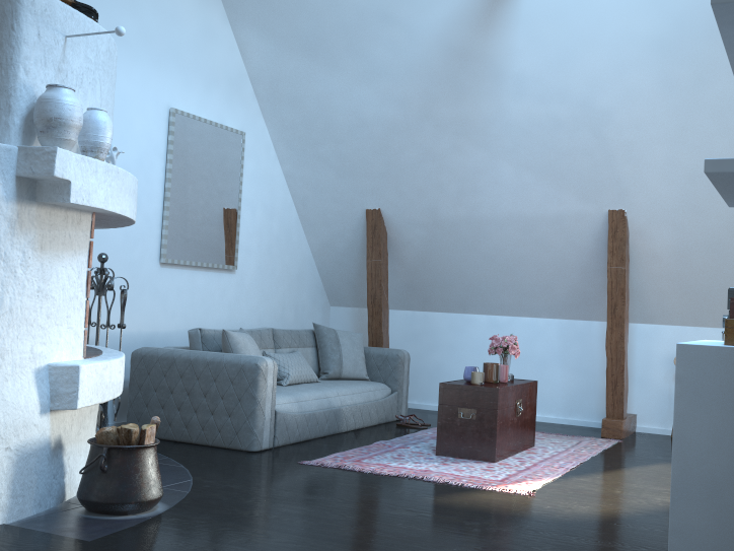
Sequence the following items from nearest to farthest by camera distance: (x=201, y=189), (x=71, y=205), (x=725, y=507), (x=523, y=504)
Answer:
1. (x=725, y=507)
2. (x=71, y=205)
3. (x=523, y=504)
4. (x=201, y=189)

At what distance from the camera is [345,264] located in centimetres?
882

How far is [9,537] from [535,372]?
5.52 metres

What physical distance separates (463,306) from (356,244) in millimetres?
1190

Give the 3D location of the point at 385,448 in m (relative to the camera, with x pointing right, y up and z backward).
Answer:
(0.13, -1.20, -6.26)

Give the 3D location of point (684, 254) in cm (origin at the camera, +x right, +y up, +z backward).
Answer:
(260, 17, -724)

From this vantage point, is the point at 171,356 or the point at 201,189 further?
the point at 201,189

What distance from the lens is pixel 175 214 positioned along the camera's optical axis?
700 centimetres

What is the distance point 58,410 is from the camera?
13.8 feet

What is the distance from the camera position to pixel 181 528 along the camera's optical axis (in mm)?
3886

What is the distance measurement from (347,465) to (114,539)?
6.57 ft

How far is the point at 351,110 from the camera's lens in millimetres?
7644

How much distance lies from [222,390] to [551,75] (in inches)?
132

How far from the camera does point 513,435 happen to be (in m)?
6.22

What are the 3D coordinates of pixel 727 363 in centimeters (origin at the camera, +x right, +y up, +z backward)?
(120, -29, -294)

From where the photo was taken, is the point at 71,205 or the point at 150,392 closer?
the point at 71,205

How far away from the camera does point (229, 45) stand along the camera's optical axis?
759cm

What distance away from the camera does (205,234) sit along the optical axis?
7338mm

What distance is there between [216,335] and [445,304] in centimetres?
281

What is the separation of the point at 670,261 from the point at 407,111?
251 centimetres

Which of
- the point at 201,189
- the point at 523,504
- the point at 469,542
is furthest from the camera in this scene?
the point at 201,189

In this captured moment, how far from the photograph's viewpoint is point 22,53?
3963 millimetres

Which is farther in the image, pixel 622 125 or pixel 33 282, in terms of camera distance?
pixel 622 125
